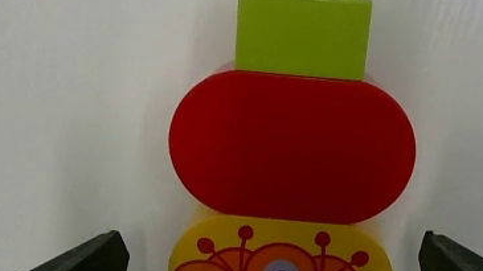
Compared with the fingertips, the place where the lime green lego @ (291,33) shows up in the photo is higher.
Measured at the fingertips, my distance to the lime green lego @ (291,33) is 61 mm.
